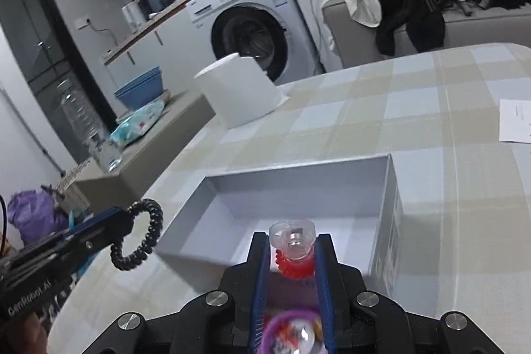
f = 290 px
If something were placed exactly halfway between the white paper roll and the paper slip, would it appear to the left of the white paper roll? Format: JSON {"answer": "no"}
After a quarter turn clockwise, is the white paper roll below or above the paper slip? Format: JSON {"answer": "above"}
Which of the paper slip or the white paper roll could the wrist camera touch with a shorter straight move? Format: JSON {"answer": "the paper slip"}
